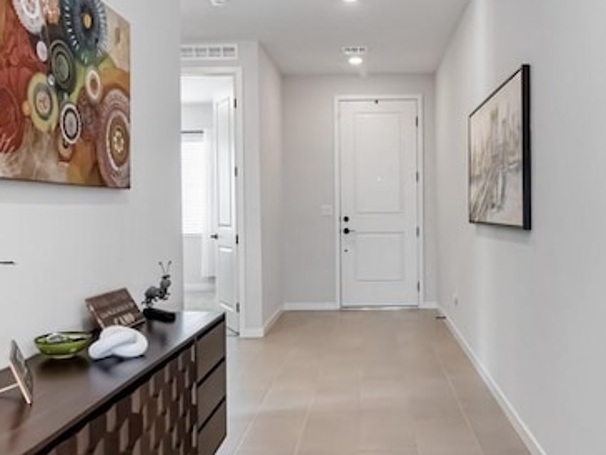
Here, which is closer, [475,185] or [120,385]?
[120,385]

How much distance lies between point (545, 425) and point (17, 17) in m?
2.44

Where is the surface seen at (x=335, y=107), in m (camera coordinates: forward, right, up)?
(6.90, 0.38, 1.36)

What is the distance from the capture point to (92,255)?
2311 millimetres

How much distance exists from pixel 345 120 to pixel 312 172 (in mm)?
699

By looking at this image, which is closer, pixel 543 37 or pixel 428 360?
pixel 543 37

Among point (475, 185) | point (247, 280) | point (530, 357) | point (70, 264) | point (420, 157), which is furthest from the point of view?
point (420, 157)

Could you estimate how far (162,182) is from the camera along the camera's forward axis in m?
3.02

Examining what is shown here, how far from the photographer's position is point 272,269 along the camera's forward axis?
6.28 m

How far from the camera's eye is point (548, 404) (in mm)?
2480

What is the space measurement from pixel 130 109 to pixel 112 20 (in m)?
0.37

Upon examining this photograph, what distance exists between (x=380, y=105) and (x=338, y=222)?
141 cm

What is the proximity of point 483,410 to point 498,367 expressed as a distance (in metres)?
0.27

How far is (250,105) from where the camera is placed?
5.68 meters

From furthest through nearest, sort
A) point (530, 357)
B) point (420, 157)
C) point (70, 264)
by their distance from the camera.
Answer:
point (420, 157), point (530, 357), point (70, 264)

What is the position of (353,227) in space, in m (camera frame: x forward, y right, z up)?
(6.94, 0.59, 0.00)

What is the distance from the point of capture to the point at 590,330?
196 centimetres

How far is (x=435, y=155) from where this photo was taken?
6730mm

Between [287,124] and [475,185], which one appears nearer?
[475,185]

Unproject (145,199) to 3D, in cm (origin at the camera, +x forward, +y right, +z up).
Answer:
(281, -68, 13)

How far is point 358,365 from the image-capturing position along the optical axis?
178 inches

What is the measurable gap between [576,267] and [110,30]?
193cm

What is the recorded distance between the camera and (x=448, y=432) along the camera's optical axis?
310cm
